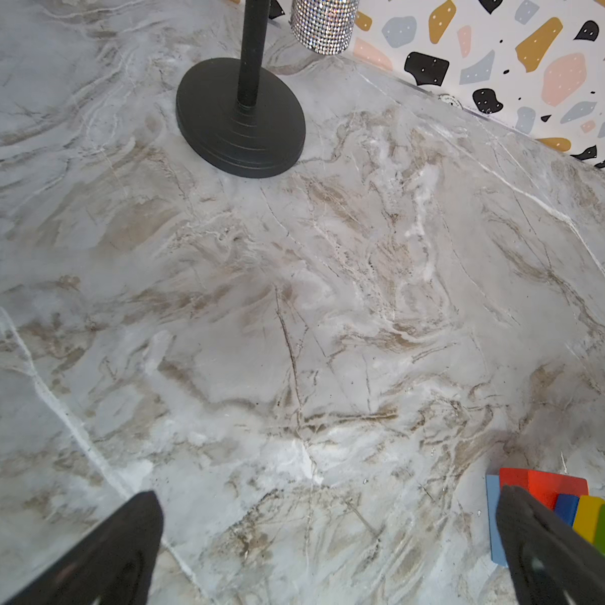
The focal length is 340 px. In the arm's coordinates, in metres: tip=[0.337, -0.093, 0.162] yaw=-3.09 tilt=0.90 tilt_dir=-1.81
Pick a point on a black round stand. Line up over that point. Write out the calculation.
Black round stand: pixel (238, 110)
Going straight down, the gripper lands at: (252, 486)
Offset right in the picture ≈ -0.038 m
Offset up in the picture ≈ 0.281 m
Picture right, in the arm's axes = (cos(yaw), sin(yaw)) = (cos(-3.09), sin(-3.09)) = (-0.999, -0.052)
Picture up, in the arm's axes = (-sin(yaw), cos(yaw)) = (0.052, -0.999)
Move = offset right · picture right + offset up · picture up = -0.038 · (-0.999, -0.052) + 0.281 · (0.052, -0.999) = (0.053, -0.279) m
New position = tip + move = (0.337, -0.093) + (0.053, -0.279) = (0.390, -0.372) m
Distance to move = √(0.053² + (-0.279)²) = 0.284 m
Lined up already (within 0.02 m)? 0.284 ≥ 0.02, so no
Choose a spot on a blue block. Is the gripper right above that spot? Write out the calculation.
Blue block: pixel (490, 477)
Going straight down, the gripper lands at: (252, 486)
Offset right in the picture ≈ 0.195 m
Offset up in the picture ≈ 0.001 m
Picture right, in the arm's axes = (cos(yaw), sin(yaw)) = (cos(-3.09), sin(-3.09)) = (-0.999, -0.052)
Picture up, in the arm's axes = (-sin(yaw), cos(yaw)) = (0.052, -0.999)
Move = offset right · picture right + offset up · picture up = 0.195 · (-0.999, -0.052) + 0.001 · (0.052, -0.999) = (-0.195, -0.011) m
New position = tip + move = (0.337, -0.093) + (-0.195, -0.011) = (0.142, -0.104) m
Distance to move = √((-0.195)² + (-0.011)²) = 0.195 m
Lined up (within 0.02 m)? 0.195 ≥ 0.02, so no
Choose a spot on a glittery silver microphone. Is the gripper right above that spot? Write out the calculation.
Glittery silver microphone: pixel (319, 28)
Going straight down, the gripper lands at: (252, 486)
Offset right in the picture ≈ 0.005 m
Offset up in the picture ≈ 0.243 m
Picture right, in the arm's axes = (cos(yaw), sin(yaw)) = (cos(-3.09), sin(-3.09)) = (-0.999, -0.052)
Picture up, in the arm's axes = (-sin(yaw), cos(yaw)) = (0.052, -0.999)
Move = offset right · picture right + offset up · picture up = 0.005 · (-0.999, -0.052) + 0.243 · (0.052, -0.999) = (0.008, -0.243) m
New position = tip + move = (0.337, -0.093) + (0.008, -0.243) = (0.345, -0.336) m
Distance to move = √(0.008² + (-0.243)²) = 0.243 m
Lined up (within 0.02 m)? 0.243 ≥ 0.02, so no
